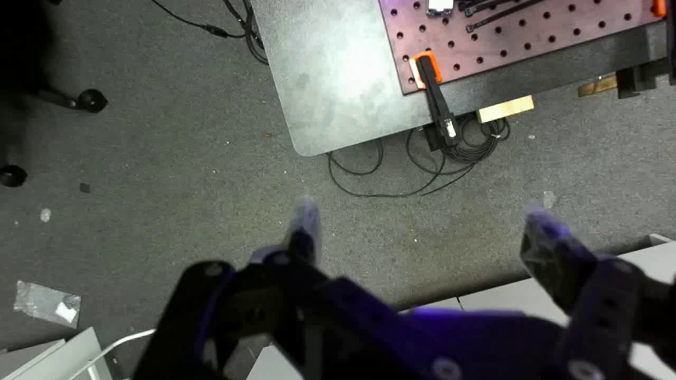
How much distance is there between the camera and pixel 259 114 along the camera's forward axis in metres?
1.250

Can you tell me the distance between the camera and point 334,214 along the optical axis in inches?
49.37

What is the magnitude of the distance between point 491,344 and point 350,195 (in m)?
1.152

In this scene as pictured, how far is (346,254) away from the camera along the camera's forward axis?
1262 mm

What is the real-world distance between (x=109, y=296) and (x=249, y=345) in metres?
0.558

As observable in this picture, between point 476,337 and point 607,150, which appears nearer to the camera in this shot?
point 476,337

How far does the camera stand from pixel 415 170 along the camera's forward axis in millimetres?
1197

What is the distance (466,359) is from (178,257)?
1.429 metres

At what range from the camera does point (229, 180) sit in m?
1.294

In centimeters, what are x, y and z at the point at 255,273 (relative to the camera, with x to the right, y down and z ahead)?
(-2.5, 2.5, 11.5)

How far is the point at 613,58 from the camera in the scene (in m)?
0.495

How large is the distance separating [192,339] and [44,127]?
1625 millimetres

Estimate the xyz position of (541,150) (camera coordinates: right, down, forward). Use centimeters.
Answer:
(59.3, -11.8, 114.2)

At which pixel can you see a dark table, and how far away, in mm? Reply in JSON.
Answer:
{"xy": [343, 69], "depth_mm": 534}

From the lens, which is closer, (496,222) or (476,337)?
(476,337)

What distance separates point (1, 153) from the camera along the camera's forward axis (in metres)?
1.373

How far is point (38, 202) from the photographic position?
4.563ft

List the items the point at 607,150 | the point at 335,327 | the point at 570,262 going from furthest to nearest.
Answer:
the point at 607,150 → the point at 570,262 → the point at 335,327

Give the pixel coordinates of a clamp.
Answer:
(438, 100)
